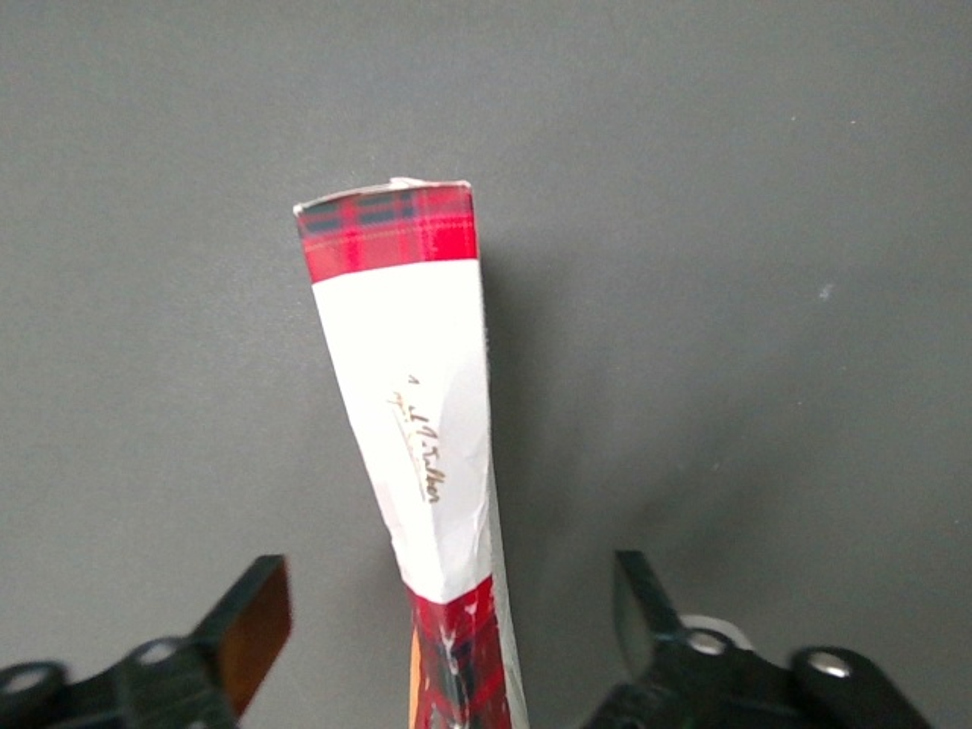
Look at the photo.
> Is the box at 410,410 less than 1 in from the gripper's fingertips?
No.
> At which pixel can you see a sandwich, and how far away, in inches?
I can't spot any sandwich.
